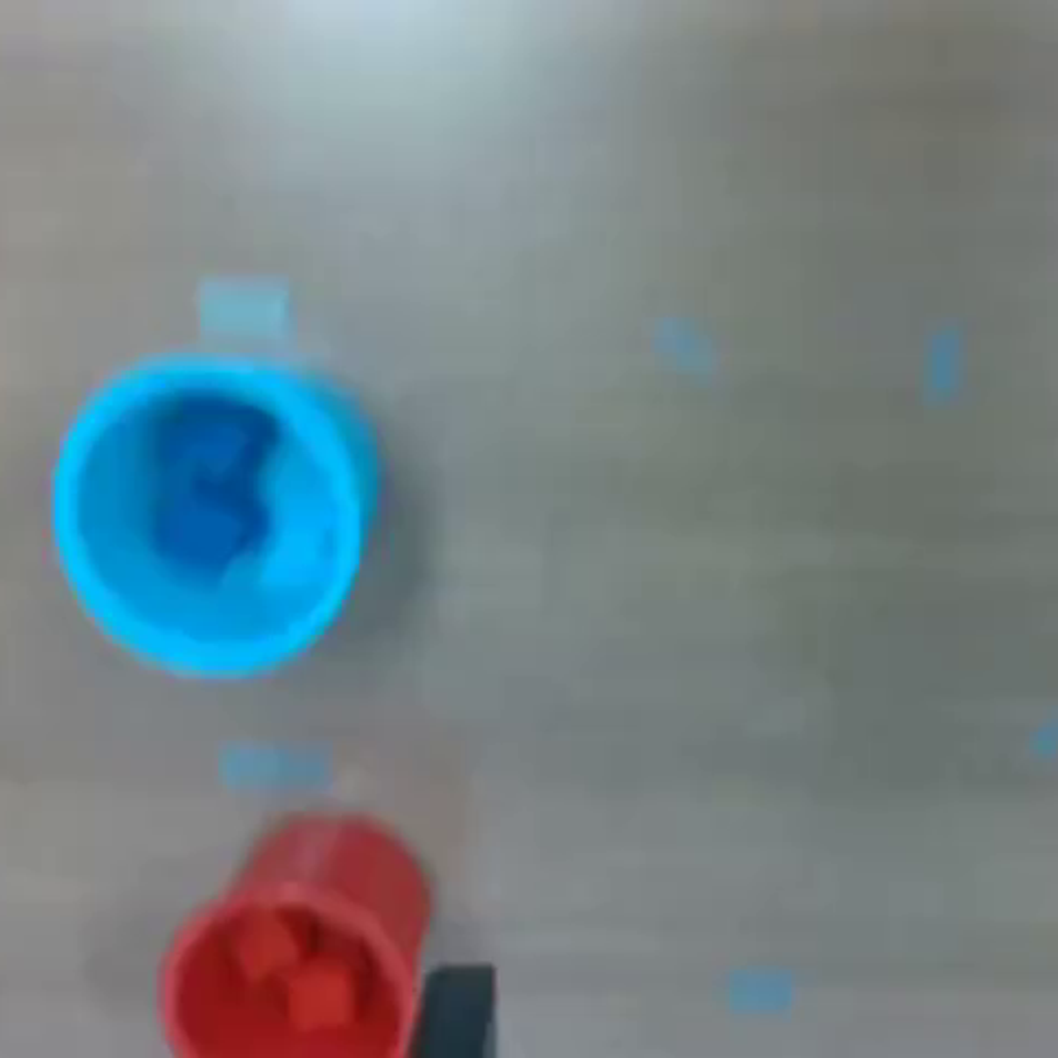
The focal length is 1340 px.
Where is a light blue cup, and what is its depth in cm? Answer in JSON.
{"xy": [232, 627], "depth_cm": 46.6}
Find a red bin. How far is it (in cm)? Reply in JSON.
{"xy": [300, 964], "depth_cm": 55.1}
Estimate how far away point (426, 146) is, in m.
0.470
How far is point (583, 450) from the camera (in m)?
0.501
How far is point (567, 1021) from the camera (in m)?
0.574
